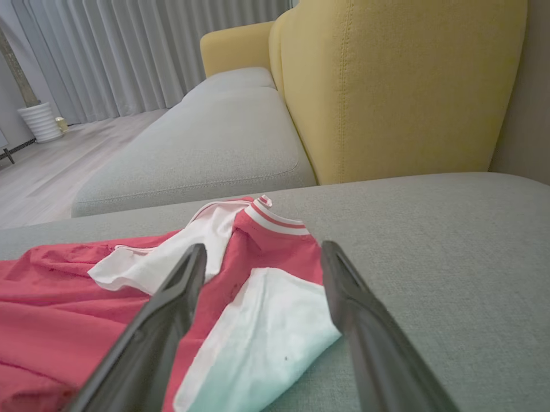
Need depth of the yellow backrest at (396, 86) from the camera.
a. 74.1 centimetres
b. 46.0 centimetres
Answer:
b. 46.0 centimetres
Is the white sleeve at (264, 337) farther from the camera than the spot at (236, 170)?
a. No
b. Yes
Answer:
a. No
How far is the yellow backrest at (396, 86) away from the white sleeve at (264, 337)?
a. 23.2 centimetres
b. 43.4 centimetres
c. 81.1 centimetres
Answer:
b. 43.4 centimetres
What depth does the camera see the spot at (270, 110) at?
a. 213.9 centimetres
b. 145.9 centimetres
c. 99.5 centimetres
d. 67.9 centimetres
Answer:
c. 99.5 centimetres
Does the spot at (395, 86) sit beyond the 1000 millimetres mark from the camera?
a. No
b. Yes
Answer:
a. No
